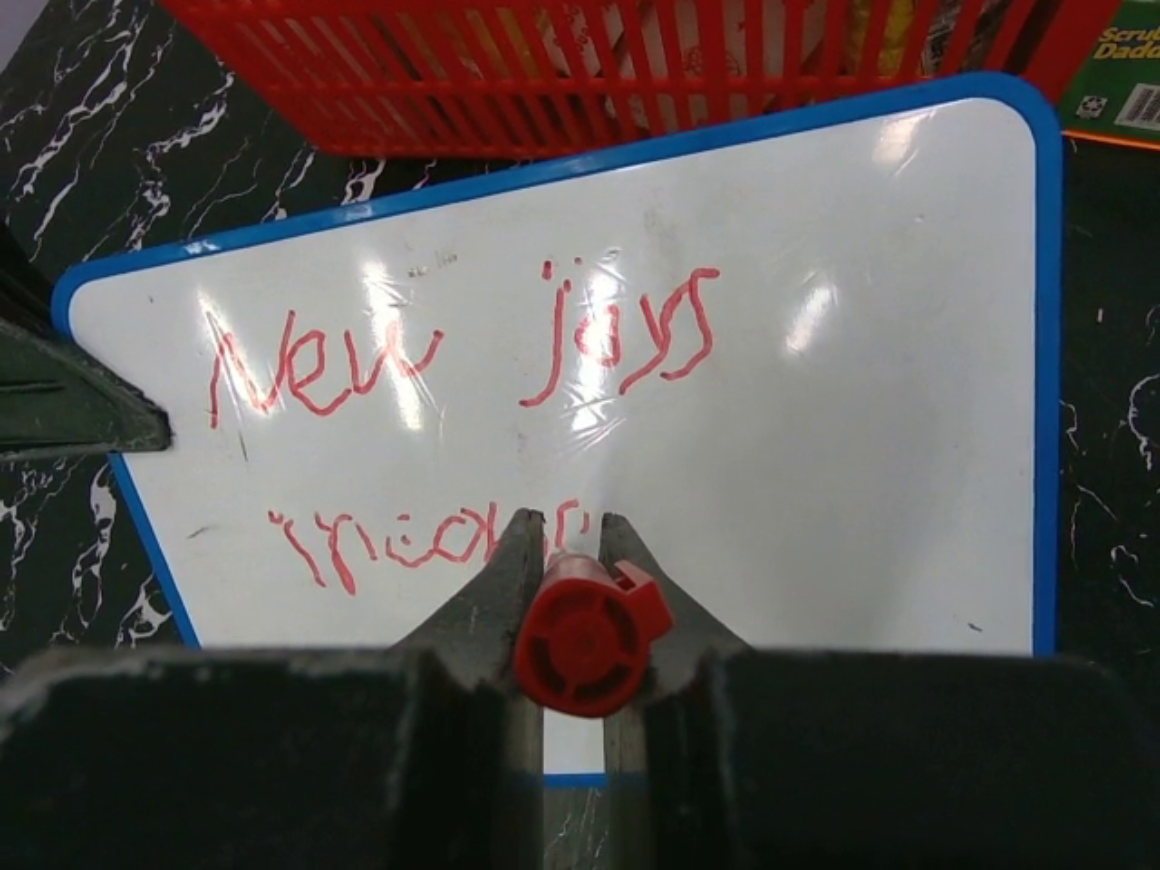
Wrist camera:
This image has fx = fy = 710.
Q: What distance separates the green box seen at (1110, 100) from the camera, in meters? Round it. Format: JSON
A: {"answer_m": 0.30}
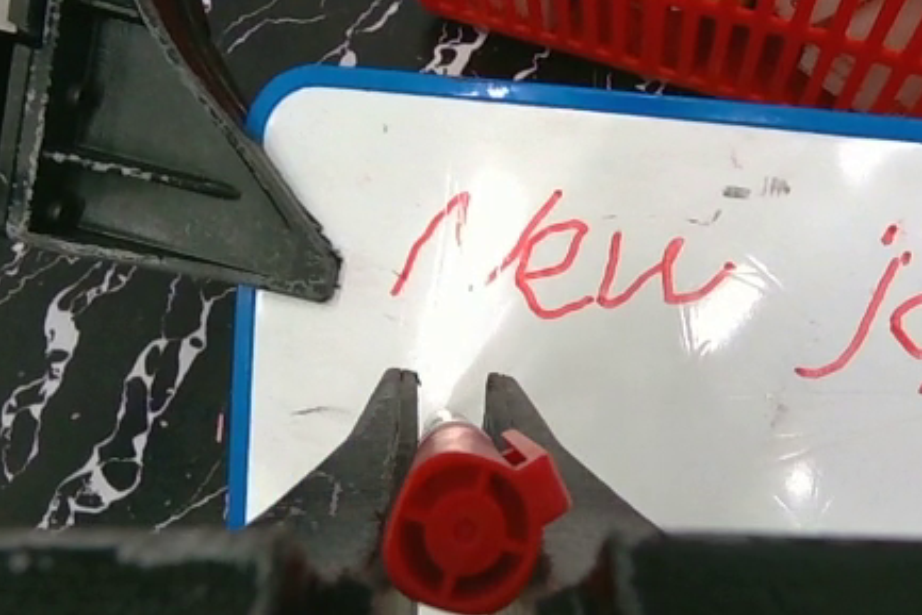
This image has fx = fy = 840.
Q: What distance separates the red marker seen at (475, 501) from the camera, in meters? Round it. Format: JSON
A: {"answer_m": 0.08}
